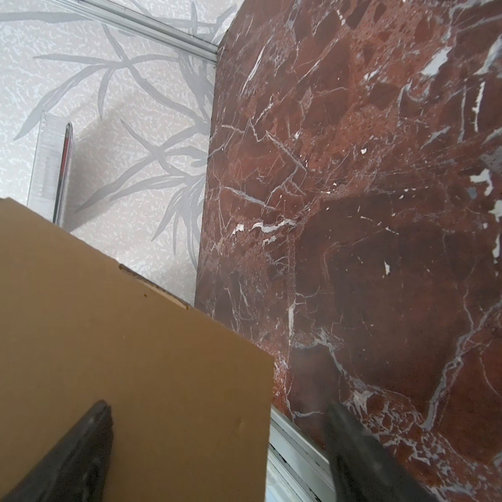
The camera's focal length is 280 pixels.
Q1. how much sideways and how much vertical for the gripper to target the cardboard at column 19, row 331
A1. Left: 6.3 cm / up: 2.4 cm

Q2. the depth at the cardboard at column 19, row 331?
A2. Around 9.3 cm

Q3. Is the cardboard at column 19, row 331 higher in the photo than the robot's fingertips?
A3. Yes

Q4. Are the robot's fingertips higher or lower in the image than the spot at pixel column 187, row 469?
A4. Higher

